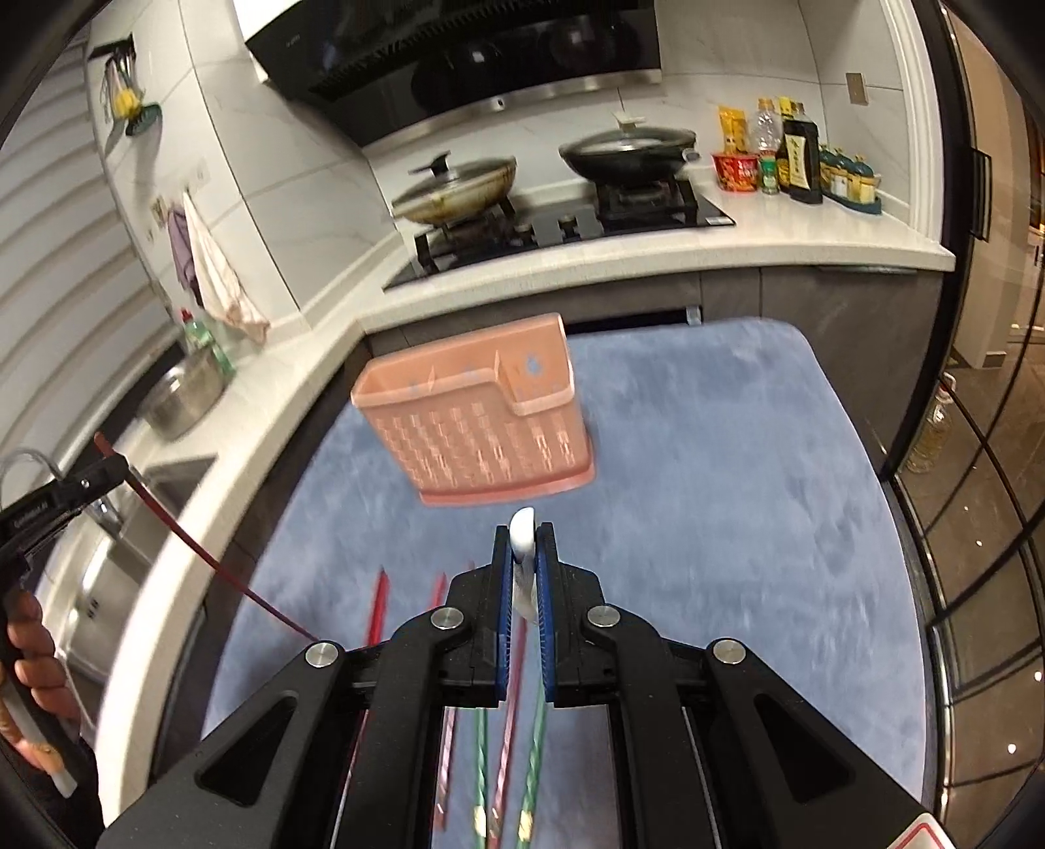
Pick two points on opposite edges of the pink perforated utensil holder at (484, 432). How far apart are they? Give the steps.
Actual size ~ 16.3 cm
Edge pixels: (451, 336), (490, 502)
Size in pixels = sqrt((490 - 451)**2 + (502 - 336)**2) = 171 px
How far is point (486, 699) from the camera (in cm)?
6.1
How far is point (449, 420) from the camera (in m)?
0.326
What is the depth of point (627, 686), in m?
0.053
